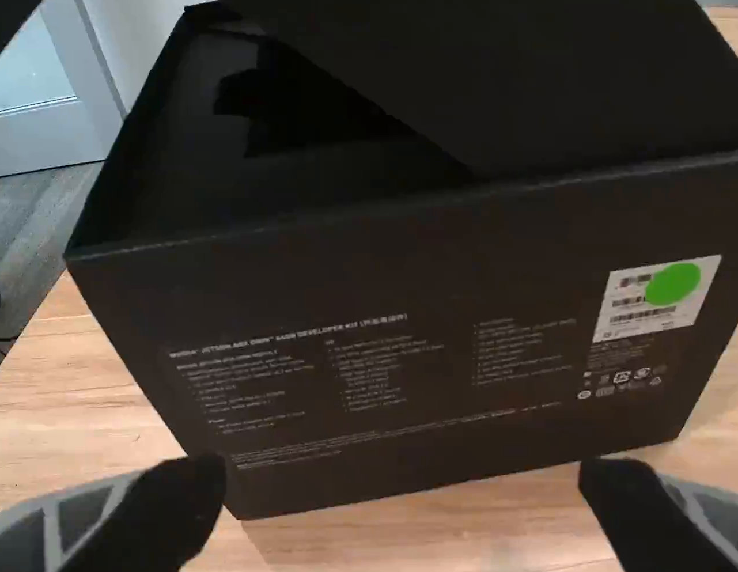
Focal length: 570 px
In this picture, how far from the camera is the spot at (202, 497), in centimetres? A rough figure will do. 10 centimetres
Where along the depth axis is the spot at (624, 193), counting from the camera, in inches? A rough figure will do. 6 inches
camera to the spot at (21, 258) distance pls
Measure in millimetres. 1772 millimetres
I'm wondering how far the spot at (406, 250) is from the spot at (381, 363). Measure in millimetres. 46 millimetres
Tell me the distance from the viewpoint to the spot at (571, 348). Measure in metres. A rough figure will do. 0.19 metres
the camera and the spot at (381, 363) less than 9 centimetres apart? no
